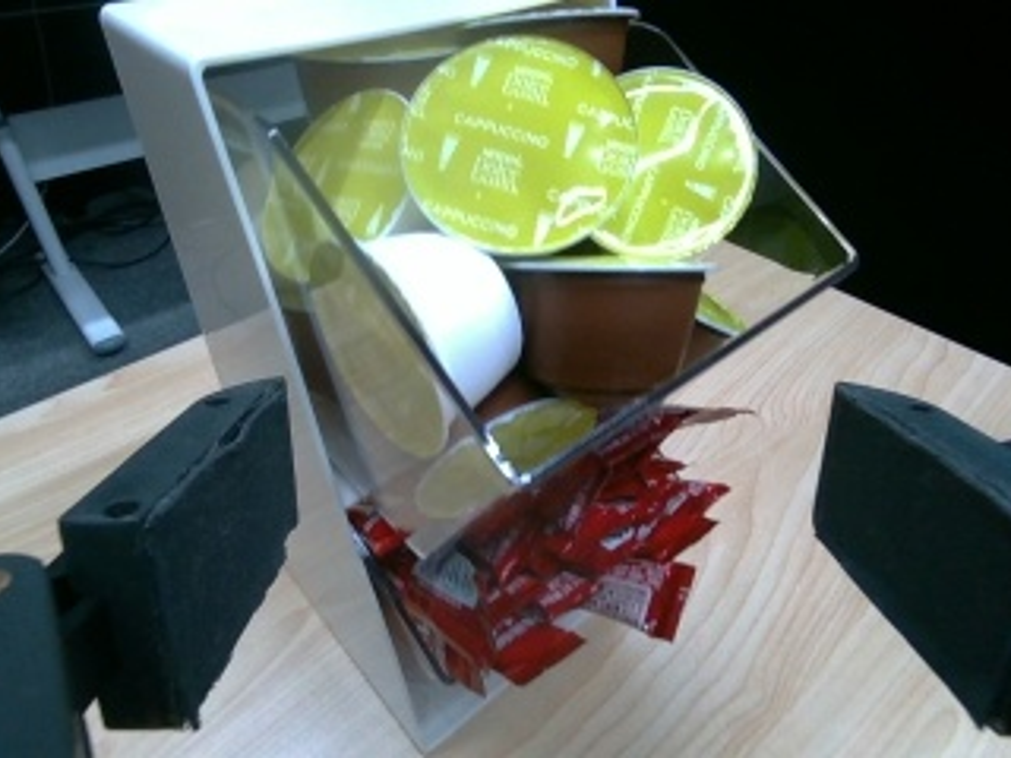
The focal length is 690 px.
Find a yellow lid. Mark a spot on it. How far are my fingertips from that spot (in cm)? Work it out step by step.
Where the fingertips would meet: at (552, 418), depth: about 11.2 cm
Yellow lid: at (519, 137), depth: about 15.3 cm
Forward = object depth - fingertip depth = 15.3 - 11.2 = 4.1 cm
Right of the fingertips: about -0.3 cm
Down from the fingertips: about -6.0 cm
Distance = sqrt(forward^2 + right^2 + down^2) = sqrt(4.1^2 + (-0.3)^2 + (-6.0)^2) = 7.3 cm
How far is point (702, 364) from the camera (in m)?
0.150
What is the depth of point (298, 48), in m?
0.162
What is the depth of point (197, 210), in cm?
18.9
